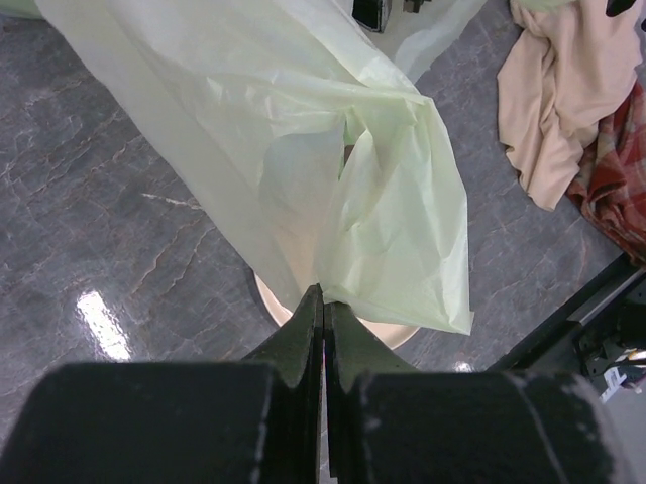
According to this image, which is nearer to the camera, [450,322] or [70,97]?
[450,322]

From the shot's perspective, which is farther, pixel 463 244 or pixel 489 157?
pixel 489 157

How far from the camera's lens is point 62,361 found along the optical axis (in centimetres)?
29.0

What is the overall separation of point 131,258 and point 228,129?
20.5 cm

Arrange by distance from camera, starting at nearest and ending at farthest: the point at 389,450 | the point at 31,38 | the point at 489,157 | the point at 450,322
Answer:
1. the point at 389,450
2. the point at 450,322
3. the point at 31,38
4. the point at 489,157

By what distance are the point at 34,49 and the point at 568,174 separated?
0.573 meters

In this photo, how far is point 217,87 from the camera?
0.147 meters

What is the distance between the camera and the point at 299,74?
0.140 meters

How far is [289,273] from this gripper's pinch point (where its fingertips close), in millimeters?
17

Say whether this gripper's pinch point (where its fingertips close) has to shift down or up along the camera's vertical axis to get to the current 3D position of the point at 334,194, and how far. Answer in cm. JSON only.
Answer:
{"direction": "up", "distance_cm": 3.6}

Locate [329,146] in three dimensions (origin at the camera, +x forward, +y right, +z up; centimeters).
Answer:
(14.1, 0.0, 3.4)

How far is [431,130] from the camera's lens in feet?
0.423

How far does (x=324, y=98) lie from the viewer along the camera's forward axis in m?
0.139

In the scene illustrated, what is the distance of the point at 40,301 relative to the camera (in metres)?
0.285

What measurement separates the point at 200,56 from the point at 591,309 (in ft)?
1.968

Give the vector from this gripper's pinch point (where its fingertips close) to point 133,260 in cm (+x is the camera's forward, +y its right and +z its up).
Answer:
(16.1, -15.2, 0.5)

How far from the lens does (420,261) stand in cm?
12.4

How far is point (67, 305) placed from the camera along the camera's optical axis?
0.291 metres

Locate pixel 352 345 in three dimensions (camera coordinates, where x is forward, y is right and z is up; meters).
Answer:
(0.090, 0.005, -0.023)

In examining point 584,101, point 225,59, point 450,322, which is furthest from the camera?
point 584,101

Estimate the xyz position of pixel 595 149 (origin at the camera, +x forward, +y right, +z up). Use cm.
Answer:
(52.0, 35.4, 12.4)

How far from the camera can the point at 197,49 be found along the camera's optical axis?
147 mm

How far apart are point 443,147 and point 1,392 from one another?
334 mm

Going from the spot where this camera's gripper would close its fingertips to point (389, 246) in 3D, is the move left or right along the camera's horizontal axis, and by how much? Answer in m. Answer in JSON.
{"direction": "right", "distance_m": 0.021}

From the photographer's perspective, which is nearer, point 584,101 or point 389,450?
point 389,450

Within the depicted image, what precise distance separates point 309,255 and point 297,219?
15 millimetres
